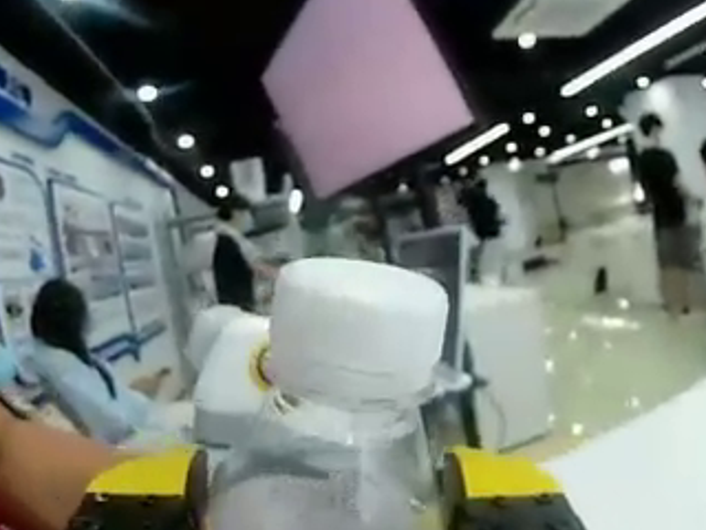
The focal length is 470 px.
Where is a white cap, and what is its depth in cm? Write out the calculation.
Position in the image: (358, 325)
Edge pixels: (273, 323), (442, 338)
Size in the image = sqrt((442 - 273)^2 + (338 - 323)^2) = 170 px
True size ≈ 3.3 cm
Depth = focal length * true size / size in the image = 470 * 3.3 / 170 = 9.1 cm
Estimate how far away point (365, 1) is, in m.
0.646
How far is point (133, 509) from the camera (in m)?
0.074
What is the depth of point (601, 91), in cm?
472.9
